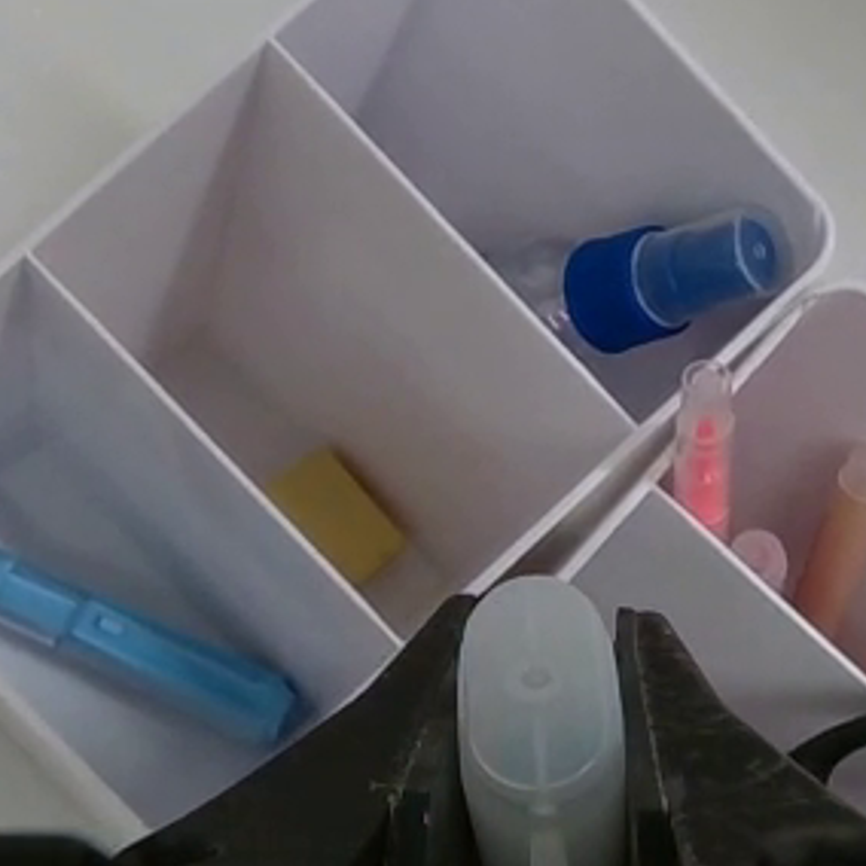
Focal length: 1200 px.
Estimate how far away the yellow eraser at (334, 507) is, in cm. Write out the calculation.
Physical size ~ 3.3 cm
Edge pixels: (294, 462), (388, 566)
Apparent size = sqrt((388 - 294)**2 + (566 - 462)**2) = 140 px
Depth = focal length * physical size / apparent size = 1200 * 3.3 / 140 = 28.3 cm
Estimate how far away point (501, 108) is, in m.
0.237
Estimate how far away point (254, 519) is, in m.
0.205
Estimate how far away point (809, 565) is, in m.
0.250
